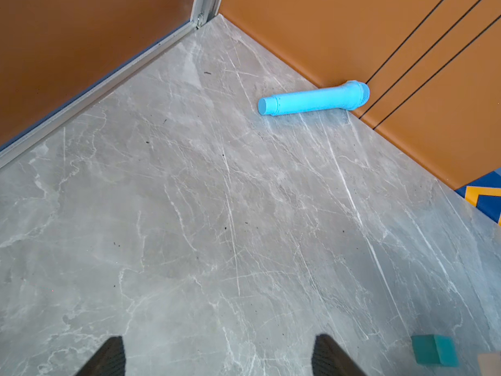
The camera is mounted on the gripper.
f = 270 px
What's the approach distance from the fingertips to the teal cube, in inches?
5.8 in.
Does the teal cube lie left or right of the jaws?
Right.
